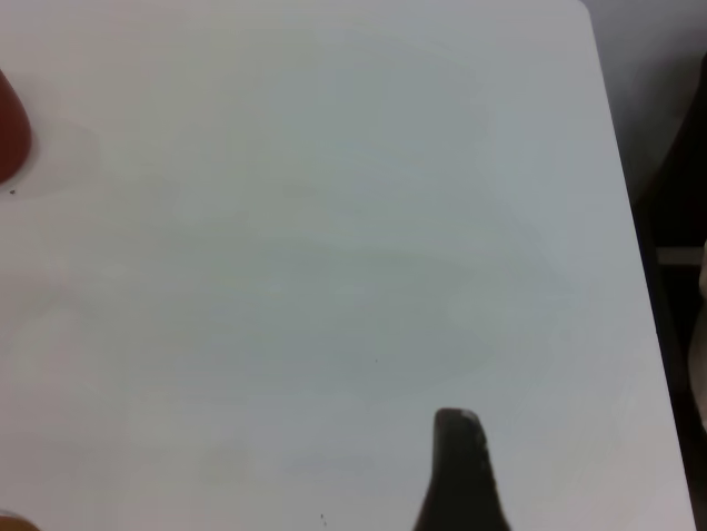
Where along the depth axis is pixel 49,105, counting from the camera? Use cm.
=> Approximately 55.6 centimetres.
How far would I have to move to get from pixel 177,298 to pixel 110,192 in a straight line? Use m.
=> Approximately 0.108 metres.
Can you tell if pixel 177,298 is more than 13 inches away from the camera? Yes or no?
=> Yes.
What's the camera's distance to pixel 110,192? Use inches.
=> Approximately 20.4 inches.
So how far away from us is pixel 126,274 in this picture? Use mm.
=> Approximately 484 millimetres.
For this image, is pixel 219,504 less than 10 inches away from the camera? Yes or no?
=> No.
